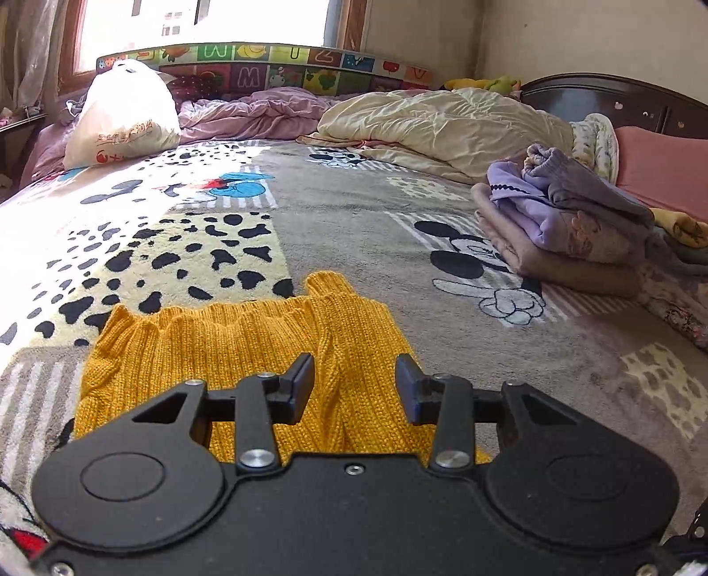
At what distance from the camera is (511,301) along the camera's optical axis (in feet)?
1.049

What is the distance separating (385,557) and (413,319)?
24.2 cm

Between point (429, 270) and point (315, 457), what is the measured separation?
0.305m

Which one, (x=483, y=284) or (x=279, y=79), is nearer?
(x=483, y=284)

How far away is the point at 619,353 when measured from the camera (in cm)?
26.1

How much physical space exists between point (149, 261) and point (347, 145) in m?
0.797

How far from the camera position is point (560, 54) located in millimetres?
964

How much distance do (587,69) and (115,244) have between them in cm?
157.8

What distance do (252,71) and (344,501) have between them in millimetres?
1569

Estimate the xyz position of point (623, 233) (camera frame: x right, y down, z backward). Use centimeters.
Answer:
(35.0, -6.9, -32.4)

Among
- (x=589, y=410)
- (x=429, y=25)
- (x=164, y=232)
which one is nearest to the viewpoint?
(x=589, y=410)

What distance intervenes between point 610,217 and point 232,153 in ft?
2.669

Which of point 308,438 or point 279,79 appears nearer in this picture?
point 308,438

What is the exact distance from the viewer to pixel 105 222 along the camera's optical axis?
35.7cm

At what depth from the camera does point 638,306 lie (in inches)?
14.09

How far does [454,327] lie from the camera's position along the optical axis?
27.3 centimetres

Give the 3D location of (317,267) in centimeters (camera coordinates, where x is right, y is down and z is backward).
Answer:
(-3.7, -1.8, -32.1)

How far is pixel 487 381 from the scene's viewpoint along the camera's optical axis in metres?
0.222

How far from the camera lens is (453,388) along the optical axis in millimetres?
89

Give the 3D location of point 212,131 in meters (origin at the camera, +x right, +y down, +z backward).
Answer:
(-0.462, -0.495, -0.907)

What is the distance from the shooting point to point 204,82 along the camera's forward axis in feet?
3.710

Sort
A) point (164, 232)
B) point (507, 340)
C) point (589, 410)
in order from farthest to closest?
point (164, 232)
point (507, 340)
point (589, 410)

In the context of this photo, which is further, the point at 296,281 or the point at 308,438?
the point at 296,281
